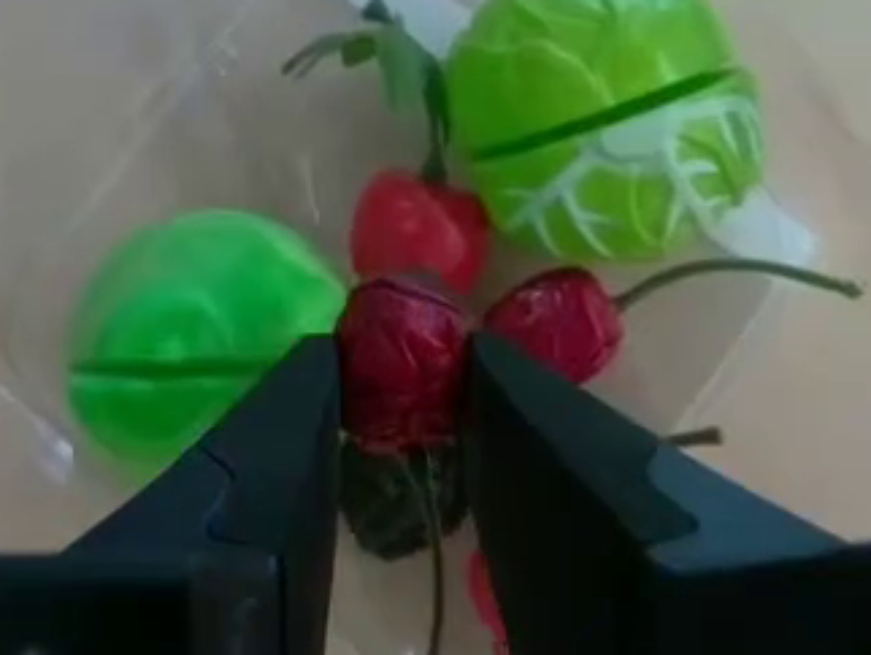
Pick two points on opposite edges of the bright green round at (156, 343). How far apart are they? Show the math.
Physical size ≈ 4.8 cm
Edges: (73, 412), (293, 232)
Size in the image = √((293 − 73)² + (412 − 232)²) = 284 px
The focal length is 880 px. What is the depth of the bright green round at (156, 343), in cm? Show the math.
Depth = focal length × physical size ÷ size in the image = 880 × 4.8 ÷ 284 = 14.9 cm
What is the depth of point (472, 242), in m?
0.149
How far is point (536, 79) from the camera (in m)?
0.134
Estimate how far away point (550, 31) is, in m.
0.135
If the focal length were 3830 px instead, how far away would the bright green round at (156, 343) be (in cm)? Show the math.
Depth = focal length × physical size ÷ size in the image = 3830 × 4.8 ÷ 284 = 64.7 cm
